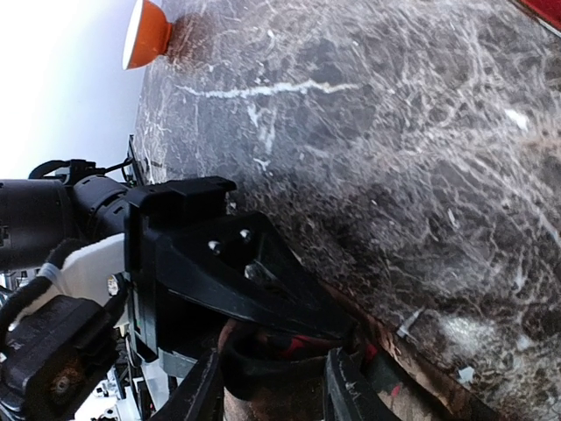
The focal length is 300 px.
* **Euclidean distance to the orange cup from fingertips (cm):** 42.8
